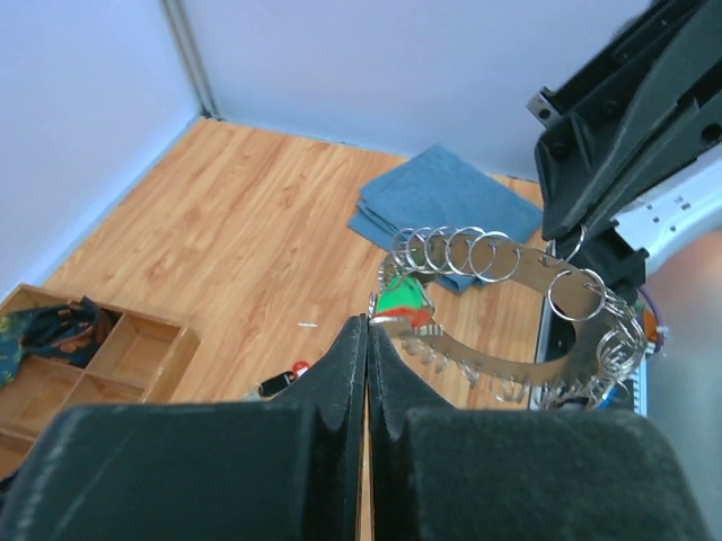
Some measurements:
The cloth @ <446, 210> — depth, in centimetres? No need to be exact.
=> 70
Point <641, 241> or point <231, 457>, which one's closer?
=> point <231, 457>
Estimate the distance that separates point <482, 505> and point <288, 291>. Give it in centimetres. No need to be exact.
=> 62
Is it point <288, 291> or point <482, 505> that's farther from the camera?
=> point <288, 291>
What's the depth to point <693, 309>, in centimetres? No need to be exact.
=> 59
Tell me whether point <466, 264> is closer to the camera than point <47, 369>.
=> Yes
Using depth, how far is point <693, 309> from the cloth @ <446, 210>, in centimetres? No need to be exact.
=> 37
